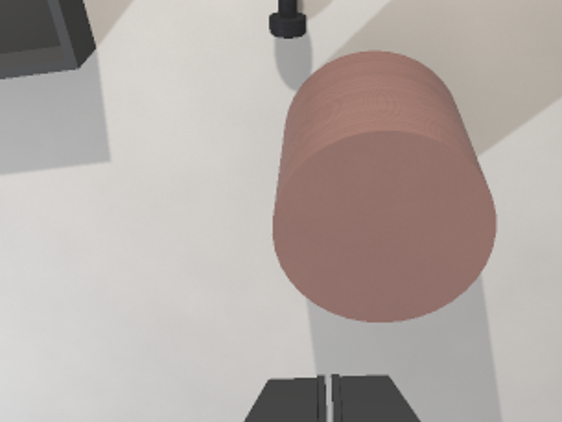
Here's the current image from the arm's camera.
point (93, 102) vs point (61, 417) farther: point (61, 417)
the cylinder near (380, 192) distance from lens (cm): 20
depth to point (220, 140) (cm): 26
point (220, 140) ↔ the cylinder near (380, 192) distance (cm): 8
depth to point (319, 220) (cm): 20
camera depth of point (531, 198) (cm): 27
